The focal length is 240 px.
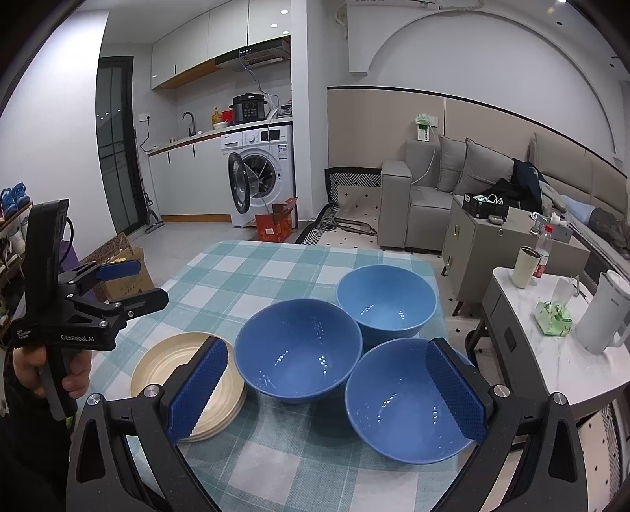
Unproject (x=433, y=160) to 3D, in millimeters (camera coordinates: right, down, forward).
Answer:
(882, -918, 1696)

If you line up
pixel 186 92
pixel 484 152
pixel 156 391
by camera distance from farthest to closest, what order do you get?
pixel 186 92
pixel 484 152
pixel 156 391

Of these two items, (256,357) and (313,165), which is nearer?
(256,357)

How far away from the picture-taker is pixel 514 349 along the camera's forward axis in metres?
0.516

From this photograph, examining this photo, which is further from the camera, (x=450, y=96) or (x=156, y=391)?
(x=450, y=96)

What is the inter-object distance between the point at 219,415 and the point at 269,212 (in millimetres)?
1771

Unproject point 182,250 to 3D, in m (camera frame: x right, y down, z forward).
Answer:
(-1.193, -0.184, 1.740)

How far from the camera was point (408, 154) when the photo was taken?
175.5cm

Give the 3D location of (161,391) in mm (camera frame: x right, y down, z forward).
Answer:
(-58, 42, 63)

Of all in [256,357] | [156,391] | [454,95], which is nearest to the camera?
[156,391]

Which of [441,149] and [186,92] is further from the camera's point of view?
[186,92]

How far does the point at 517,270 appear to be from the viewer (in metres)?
0.632

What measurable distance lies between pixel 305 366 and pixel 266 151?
5.514ft

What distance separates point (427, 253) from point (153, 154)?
287.9cm

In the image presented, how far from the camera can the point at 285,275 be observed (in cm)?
58.7

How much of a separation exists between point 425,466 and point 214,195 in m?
2.391

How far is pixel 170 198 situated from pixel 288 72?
1.813 meters

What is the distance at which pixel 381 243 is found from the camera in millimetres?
1586

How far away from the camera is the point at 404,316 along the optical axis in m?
0.414

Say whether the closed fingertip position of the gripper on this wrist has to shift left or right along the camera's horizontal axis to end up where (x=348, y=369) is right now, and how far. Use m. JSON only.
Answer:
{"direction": "right", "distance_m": 0.026}

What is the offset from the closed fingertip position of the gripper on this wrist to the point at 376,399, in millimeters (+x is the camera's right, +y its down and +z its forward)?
(63, 128, 149)

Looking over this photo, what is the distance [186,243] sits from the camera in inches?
72.93

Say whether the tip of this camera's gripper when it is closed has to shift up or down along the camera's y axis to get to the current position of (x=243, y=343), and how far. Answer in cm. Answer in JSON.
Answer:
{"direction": "down", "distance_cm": 6.2}

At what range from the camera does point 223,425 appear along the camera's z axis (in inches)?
9.39

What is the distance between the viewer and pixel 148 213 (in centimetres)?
213.0

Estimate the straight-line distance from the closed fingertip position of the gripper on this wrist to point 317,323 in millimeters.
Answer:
239

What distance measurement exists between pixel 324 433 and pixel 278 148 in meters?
1.753
